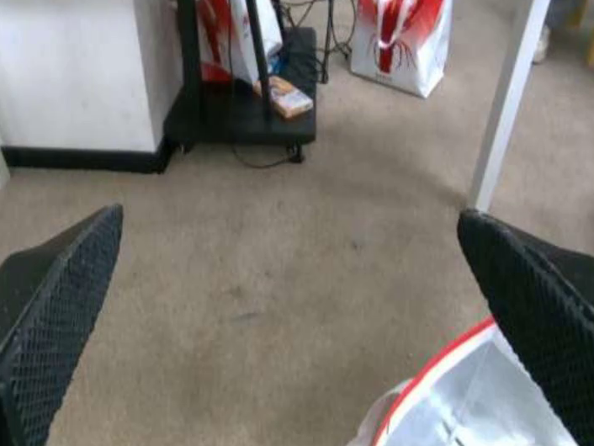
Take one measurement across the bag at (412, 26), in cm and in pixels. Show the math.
Physical size ≈ 30.7 cm
Endpoints: (357, 19), (449, 31)
Size in the image = √((449 - 357)² + (31 - 19)²) = 93 px
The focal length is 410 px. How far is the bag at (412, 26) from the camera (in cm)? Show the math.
Distance = focal length · physical size / size in the image = 410 · 30.7 / 93 = 135.3 cm
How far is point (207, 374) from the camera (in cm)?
69.0
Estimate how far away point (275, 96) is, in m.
1.15
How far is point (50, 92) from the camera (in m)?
1.03
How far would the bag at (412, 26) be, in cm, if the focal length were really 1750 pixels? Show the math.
Distance = focal length · physical size / size in the image = 1750 · 30.7 / 93 = 577.7 cm
